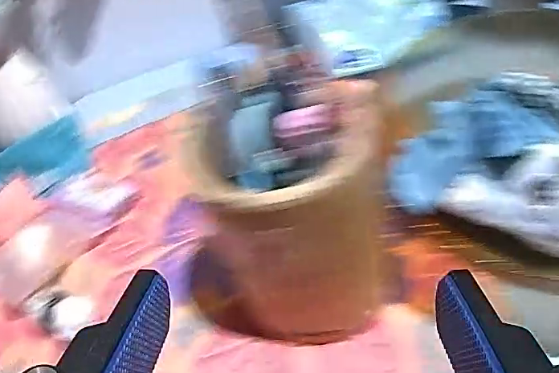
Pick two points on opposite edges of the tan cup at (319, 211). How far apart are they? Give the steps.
Real size ≈ 8.1 cm
Edge pixels: (213, 216), (382, 209)
Apparent size = √((382 − 213)² + (216 − 209)²) = 169 px
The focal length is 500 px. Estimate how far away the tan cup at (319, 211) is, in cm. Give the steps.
Distance = focal length × real size / apparent size = 500 × 8.1 / 169 = 24.0 cm
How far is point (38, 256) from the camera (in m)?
0.337
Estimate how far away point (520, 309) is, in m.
0.256
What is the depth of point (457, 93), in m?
0.396
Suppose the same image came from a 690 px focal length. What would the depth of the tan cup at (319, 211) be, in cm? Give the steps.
Distance = focal length × real size / apparent size = 690 × 8.1 / 169 = 33.1 cm
